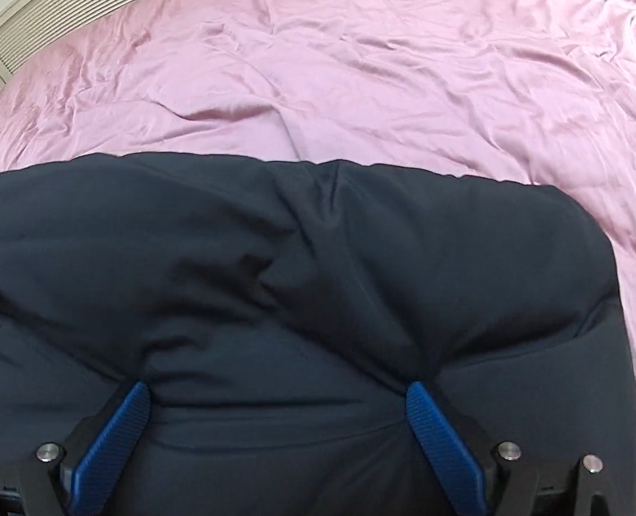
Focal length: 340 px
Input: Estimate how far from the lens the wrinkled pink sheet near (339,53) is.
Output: 31.0 cm
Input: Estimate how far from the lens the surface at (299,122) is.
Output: 23.9 cm
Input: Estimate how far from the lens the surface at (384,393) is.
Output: 10.8 cm
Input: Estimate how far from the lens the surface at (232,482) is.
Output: 8.6 cm
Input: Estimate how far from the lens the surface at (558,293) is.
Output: 10.1 cm
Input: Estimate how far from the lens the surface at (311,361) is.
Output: 10.7 cm
